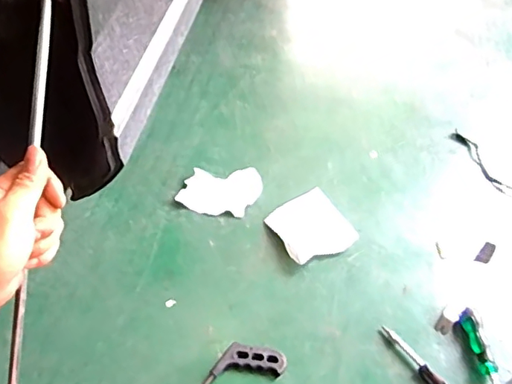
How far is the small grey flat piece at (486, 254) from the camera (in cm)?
103.5
